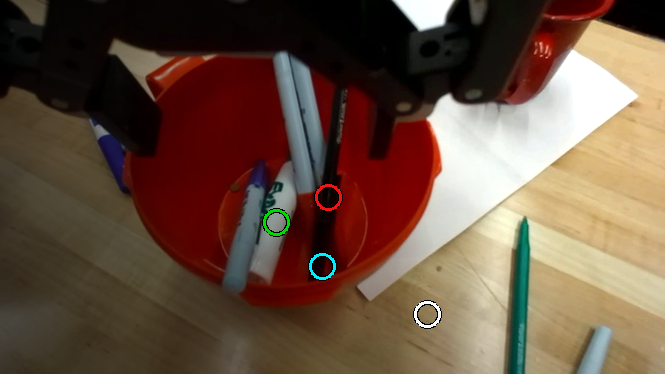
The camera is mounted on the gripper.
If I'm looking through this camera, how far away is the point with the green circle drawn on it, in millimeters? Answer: 186 millimetres
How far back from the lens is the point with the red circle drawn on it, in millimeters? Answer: 201 millimetres
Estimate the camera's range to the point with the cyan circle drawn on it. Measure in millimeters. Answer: 204 millimetres
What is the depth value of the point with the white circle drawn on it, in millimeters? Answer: 216 millimetres
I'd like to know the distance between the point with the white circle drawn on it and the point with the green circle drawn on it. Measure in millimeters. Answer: 103 millimetres
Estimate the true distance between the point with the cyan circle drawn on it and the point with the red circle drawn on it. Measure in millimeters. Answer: 37 millimetres
